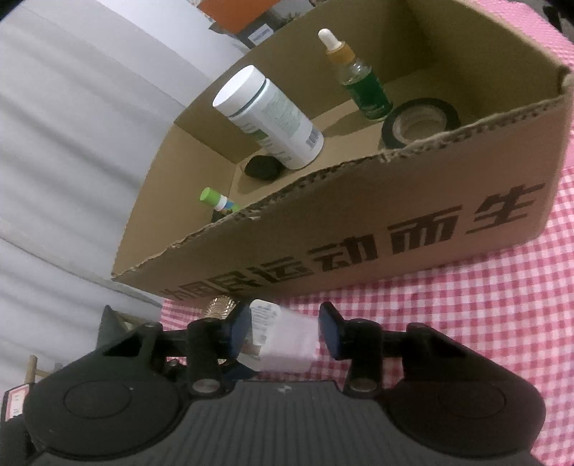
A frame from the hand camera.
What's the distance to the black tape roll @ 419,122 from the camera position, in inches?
7.2 in
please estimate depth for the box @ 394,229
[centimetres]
10.4 cm
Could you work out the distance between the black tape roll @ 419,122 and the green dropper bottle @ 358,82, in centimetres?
6.1 cm
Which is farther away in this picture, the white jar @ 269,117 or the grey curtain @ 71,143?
the grey curtain
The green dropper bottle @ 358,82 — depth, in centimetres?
19.3 cm
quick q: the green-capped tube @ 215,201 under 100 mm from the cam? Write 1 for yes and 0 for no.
0
